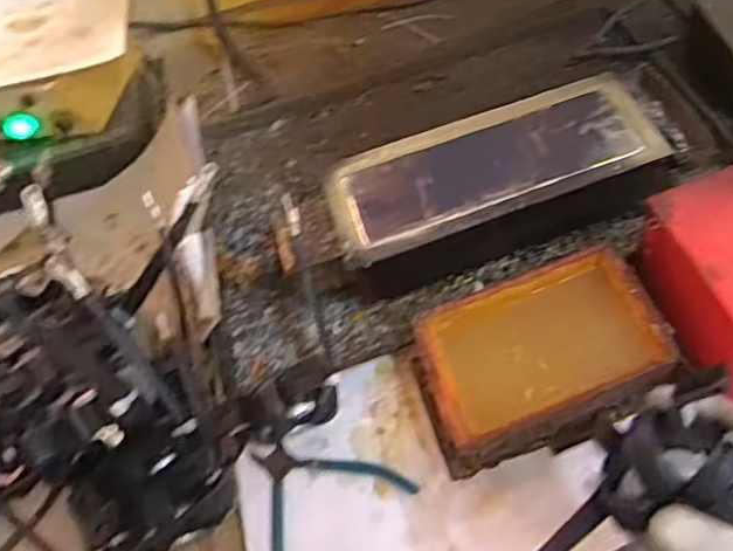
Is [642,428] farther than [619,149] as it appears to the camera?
No

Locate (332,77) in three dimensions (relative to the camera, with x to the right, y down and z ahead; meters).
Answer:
(-0.046, -0.283, 0.953)

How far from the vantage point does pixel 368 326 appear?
0.706 metres

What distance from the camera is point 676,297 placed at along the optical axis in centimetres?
57.1

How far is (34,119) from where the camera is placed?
35.25 inches

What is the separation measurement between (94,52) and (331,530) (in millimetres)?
600

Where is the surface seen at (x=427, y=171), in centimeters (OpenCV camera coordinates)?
(6.4, -10.9, 69.4)

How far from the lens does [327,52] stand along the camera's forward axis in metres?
0.996

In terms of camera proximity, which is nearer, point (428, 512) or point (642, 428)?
point (642, 428)

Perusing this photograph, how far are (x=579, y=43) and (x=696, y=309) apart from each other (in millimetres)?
496

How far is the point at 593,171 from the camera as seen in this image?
2.090ft

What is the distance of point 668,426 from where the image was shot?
32.8 cm

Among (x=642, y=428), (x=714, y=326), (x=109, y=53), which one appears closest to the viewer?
(x=642, y=428)

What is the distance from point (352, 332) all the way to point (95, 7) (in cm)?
53.9

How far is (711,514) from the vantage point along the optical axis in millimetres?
311

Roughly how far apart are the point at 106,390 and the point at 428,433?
266mm

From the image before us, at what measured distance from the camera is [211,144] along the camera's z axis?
91.0 centimetres

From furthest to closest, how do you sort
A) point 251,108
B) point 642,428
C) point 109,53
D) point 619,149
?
point 251,108
point 109,53
point 619,149
point 642,428

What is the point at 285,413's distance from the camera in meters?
0.603

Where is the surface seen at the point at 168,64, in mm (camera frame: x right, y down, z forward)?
(-285, -315, 1032)

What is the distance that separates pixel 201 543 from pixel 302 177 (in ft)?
1.338

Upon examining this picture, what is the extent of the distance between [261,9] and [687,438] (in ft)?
3.252
